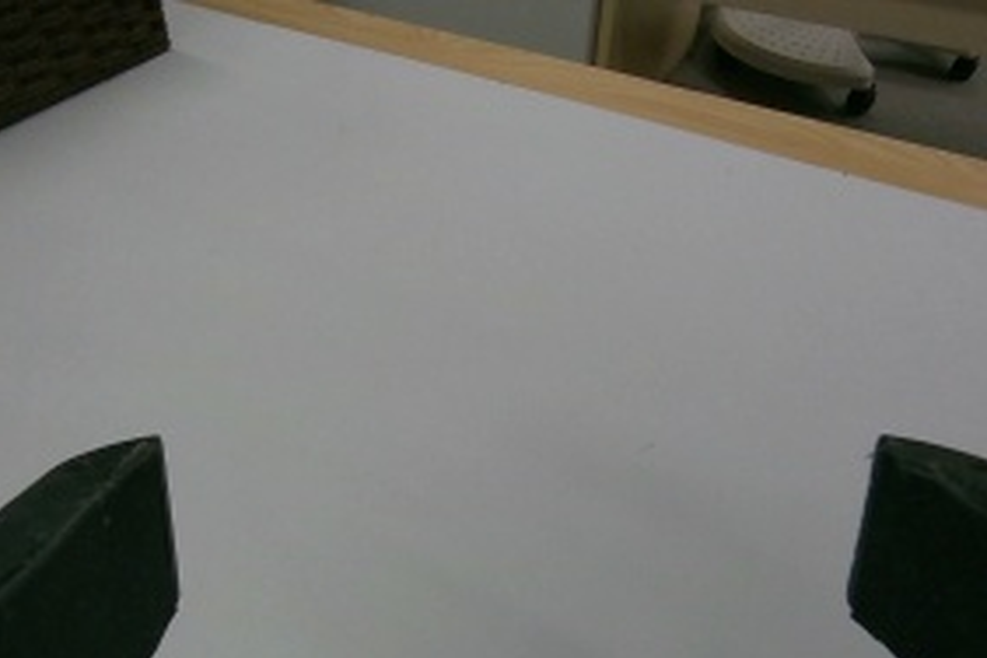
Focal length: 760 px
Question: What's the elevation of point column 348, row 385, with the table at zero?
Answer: 0 cm.

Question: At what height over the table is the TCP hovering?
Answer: 11 cm.

